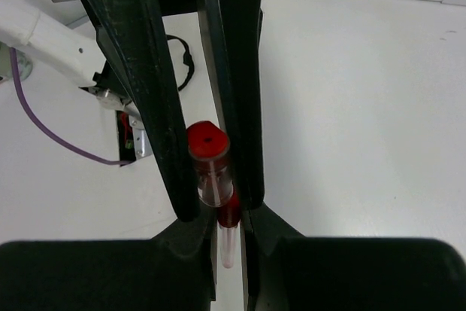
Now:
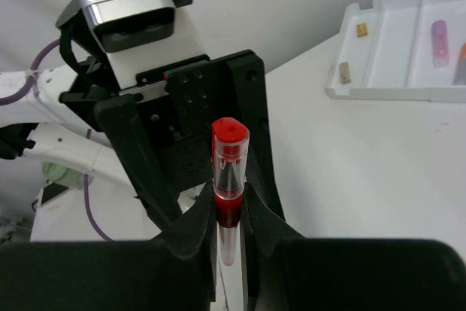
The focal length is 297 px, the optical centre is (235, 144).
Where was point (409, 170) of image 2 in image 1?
[403, 81]
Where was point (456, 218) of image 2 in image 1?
[443, 134]
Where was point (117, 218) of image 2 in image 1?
[65, 116]
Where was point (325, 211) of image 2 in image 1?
[305, 120]
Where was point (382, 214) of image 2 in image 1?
[367, 126]
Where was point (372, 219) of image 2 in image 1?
[355, 131]
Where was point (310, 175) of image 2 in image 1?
[292, 79]
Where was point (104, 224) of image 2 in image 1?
[50, 123]
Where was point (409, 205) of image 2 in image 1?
[396, 118]
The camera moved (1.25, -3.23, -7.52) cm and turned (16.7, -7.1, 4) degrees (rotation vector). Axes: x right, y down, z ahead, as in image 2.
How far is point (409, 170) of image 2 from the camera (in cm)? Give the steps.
Match in image 1: (403, 81)
Lens distortion: small
With the camera's turn undone = (403, 81) rotated by (-16.7, 7.1, -4) degrees = (448, 154)
Shift in x = 448 - 409 = 39 px
Pixels from centre = 448 - 235 = 213 px
Depth = (focal length × move right - pixels from centre × move ahead) / shift = (297 × 1.25 - 213 × (-7.52)) / 39 = (371.25 - (-1601.76)) / 39 = 1973.01 / 39 = 50.6 cm
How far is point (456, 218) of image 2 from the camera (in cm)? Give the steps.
Match in image 1: (443, 134)
Lens distortion: small
With the camera's turn undone = (443, 134) rotated by (-16.7, 7.1, -4) degrees = (512, 208)
Shift in x = 512 - 456 = 56 px
Pixels from centre = 512 - 235 = 277 px
Depth = (focal length × move right - pixels from centre × move ahead) / shift = (297 × 1.25 - 277 × (-7.52)) / 56 = (371.25 - (-2083.04)) / 56 = 2454.29 / 56 = 43.8 cm
